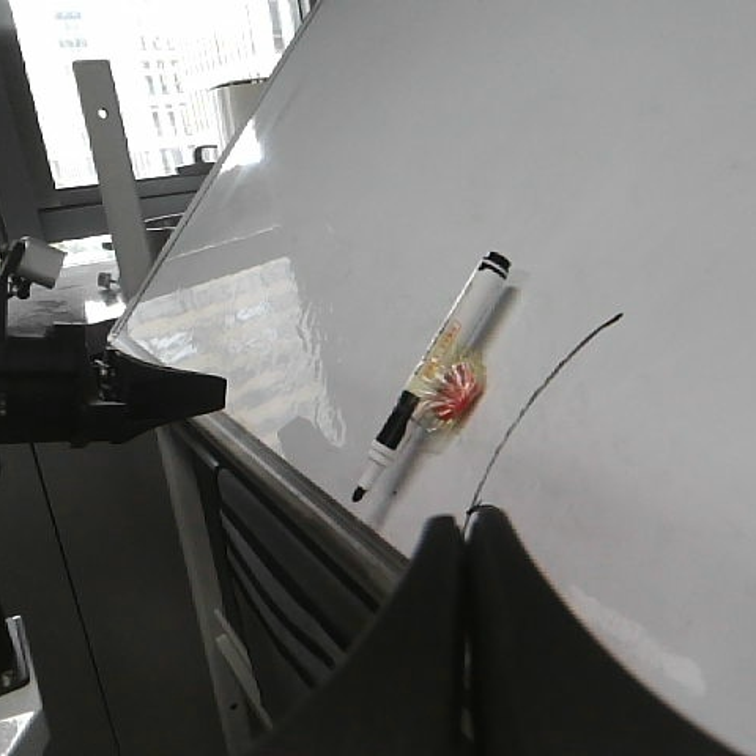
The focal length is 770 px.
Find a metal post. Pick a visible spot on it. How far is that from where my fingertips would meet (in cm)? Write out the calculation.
Where the fingertips would meet: pixel (472, 571), depth ~ 11.7 cm
Metal post: pixel (109, 159), depth ~ 79.7 cm
Ahead = object depth - fingertip depth = 79.7 - 11.7 = 68.0 cm
Right of the fingertips ~ -36.8 cm
Down from the fingertips ~ -23.9 cm
Distance = sqrt(ahead**2 + right**2 + down**2) = sqrt(68.0**2 + (-36.8)**2 + (-23.9)**2) = 80.9 cm
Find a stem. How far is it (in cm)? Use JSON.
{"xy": [539, 389], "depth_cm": 35.4}
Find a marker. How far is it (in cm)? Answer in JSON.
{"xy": [466, 314], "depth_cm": 37.4}
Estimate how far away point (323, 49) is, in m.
0.792
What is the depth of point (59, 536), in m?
1.073
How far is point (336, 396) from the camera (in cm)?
48.2
